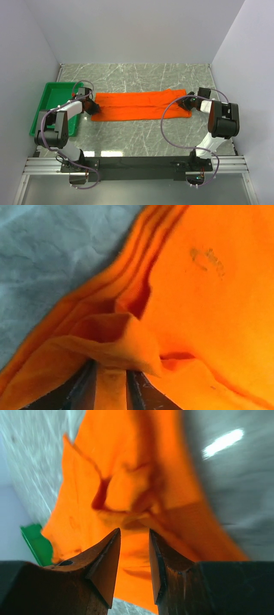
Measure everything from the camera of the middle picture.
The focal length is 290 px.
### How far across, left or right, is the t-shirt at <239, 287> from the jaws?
Roughly 7.0 centimetres right for the t-shirt at <239, 287>.

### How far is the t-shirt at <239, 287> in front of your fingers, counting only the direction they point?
3.8 centimetres.

